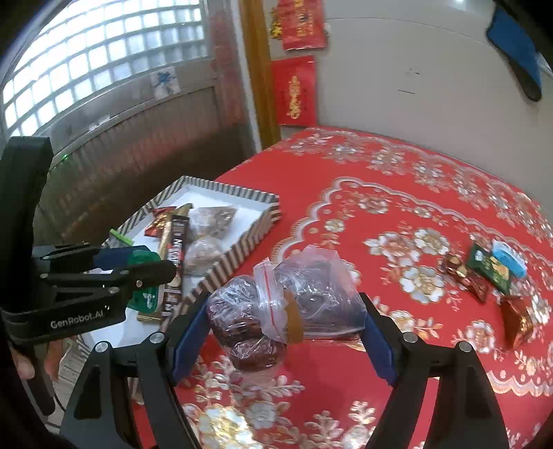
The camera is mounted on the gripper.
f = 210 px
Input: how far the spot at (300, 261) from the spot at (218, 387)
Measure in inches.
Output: 5.9 in
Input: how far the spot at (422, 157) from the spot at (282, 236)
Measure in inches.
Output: 17.3 in
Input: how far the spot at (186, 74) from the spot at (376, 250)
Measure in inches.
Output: 24.9 in
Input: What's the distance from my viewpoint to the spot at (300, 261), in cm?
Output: 11.0 cm
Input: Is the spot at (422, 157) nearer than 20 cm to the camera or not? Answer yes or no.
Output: no
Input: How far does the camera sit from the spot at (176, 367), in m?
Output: 0.061 m
